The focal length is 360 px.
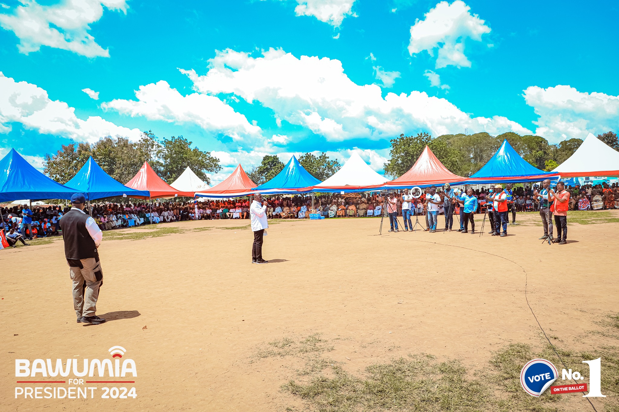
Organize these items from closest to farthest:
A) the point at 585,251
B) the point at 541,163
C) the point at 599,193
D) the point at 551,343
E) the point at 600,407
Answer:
the point at 600,407
the point at 551,343
the point at 585,251
the point at 599,193
the point at 541,163

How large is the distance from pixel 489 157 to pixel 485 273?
69.5 m

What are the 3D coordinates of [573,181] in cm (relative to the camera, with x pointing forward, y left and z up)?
(4506, -3311, 303)

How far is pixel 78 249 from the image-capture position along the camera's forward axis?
5297 mm

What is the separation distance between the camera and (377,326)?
4.99m

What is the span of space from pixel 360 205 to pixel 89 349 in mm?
25497

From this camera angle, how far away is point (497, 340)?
14.3 feet

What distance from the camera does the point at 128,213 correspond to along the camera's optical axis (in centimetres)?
2667

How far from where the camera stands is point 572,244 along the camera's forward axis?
1095 centimetres

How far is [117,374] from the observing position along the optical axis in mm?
3914

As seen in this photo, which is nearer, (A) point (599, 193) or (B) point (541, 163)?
(A) point (599, 193)

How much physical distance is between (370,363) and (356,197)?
90.3 feet

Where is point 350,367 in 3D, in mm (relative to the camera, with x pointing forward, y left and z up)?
(3857, -442, -1737)

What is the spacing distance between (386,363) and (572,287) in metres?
4.52

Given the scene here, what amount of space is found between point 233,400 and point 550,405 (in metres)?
2.78

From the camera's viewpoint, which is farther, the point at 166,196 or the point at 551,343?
the point at 166,196

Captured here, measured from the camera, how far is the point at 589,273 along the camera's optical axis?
7258mm

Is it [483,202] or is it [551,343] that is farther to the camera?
[483,202]

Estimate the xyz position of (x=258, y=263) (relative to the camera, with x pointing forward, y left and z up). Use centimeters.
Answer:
(979, 139, -156)

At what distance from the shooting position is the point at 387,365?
12.7 feet

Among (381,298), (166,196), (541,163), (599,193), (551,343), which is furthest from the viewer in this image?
(541,163)

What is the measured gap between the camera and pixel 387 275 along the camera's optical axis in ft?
25.9

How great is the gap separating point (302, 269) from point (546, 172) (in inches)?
941
